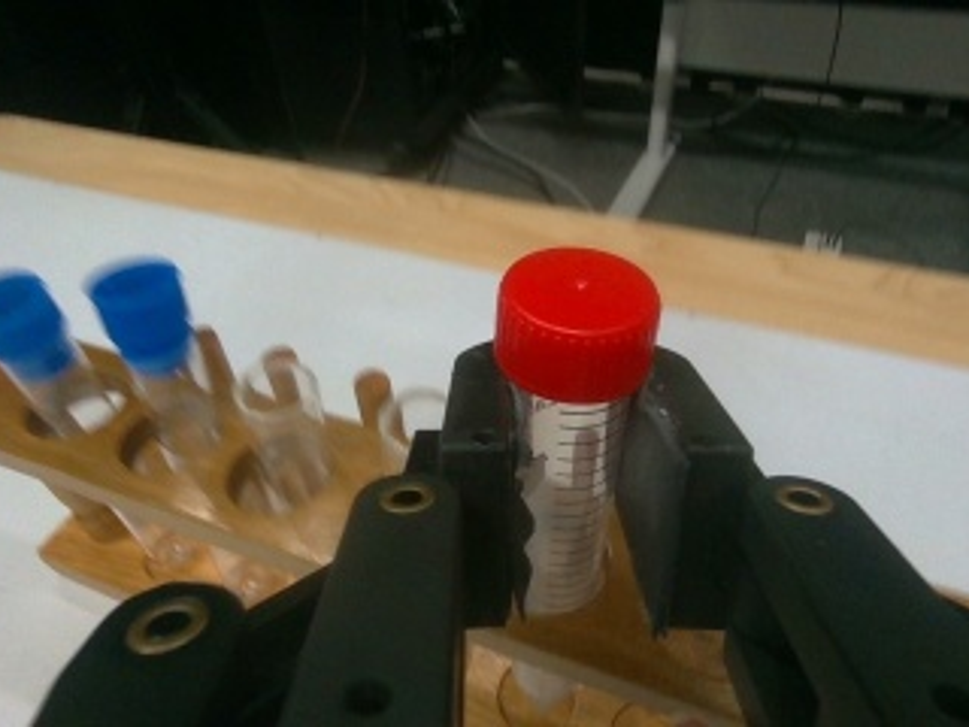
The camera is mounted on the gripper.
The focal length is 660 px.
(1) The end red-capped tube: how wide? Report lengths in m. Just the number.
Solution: 0.017
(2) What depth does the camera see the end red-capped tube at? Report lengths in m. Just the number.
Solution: 0.071
